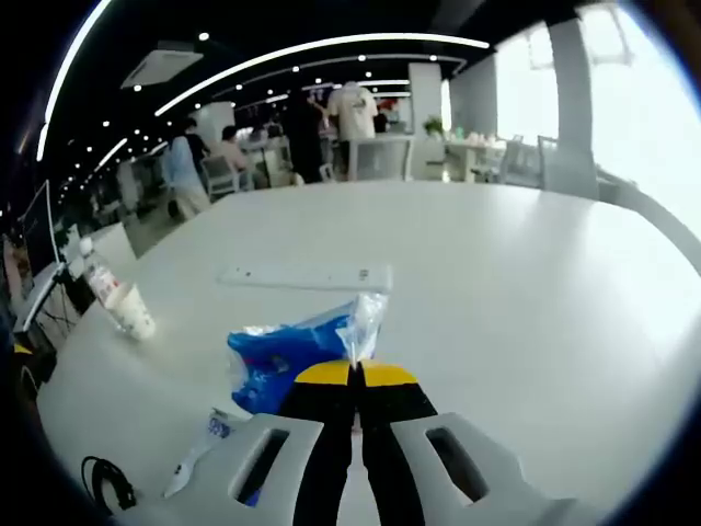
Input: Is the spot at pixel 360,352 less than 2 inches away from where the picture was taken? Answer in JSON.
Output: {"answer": false}
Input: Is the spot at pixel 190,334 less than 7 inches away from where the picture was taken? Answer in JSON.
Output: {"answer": false}
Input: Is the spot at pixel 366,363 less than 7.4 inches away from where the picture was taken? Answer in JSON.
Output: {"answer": true}
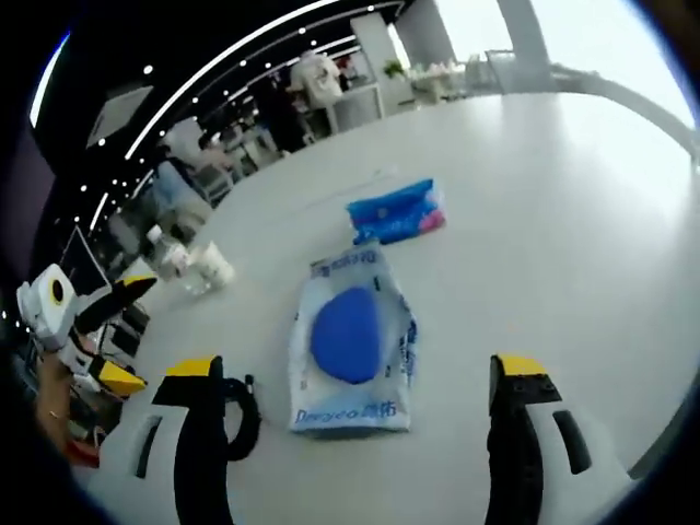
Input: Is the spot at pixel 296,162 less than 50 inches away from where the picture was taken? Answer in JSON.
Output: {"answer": true}
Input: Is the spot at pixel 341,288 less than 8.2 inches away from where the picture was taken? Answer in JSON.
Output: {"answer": false}
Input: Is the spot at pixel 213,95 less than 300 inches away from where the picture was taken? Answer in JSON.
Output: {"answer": true}
